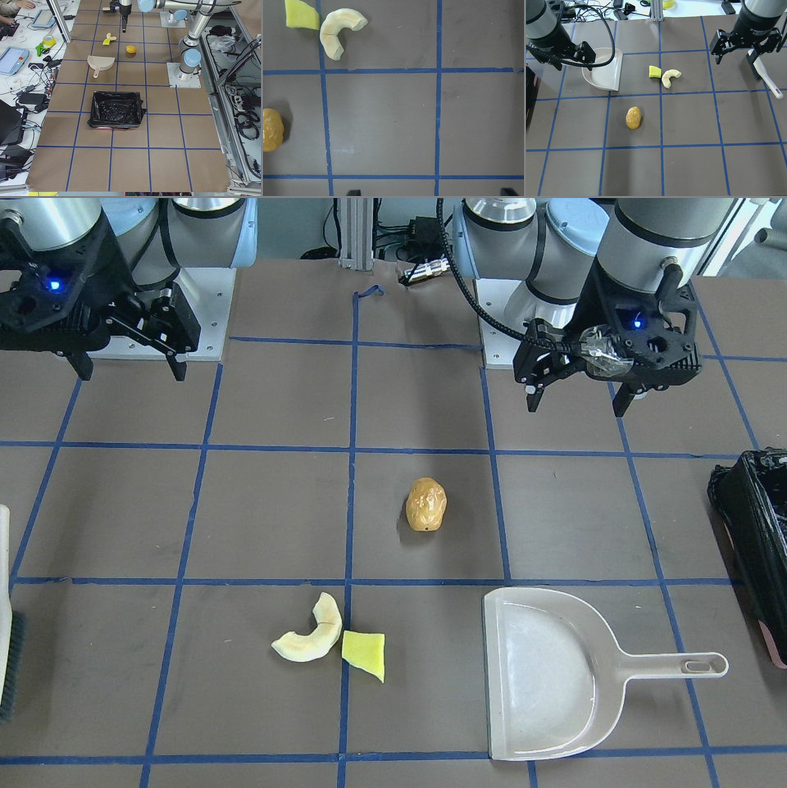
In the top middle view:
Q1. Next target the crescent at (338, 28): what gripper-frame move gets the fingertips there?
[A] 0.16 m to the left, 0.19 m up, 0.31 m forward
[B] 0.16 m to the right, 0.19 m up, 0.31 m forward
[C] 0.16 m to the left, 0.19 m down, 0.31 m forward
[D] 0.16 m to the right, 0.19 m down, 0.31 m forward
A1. [A] 0.16 m to the left, 0.19 m up, 0.31 m forward

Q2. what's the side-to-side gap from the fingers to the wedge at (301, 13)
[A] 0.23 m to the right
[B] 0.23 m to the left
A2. [B] 0.23 m to the left

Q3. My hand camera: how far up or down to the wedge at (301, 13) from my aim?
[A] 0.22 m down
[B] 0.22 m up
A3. [B] 0.22 m up

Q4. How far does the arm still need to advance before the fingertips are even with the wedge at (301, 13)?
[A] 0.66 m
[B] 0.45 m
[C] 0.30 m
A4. [C] 0.30 m

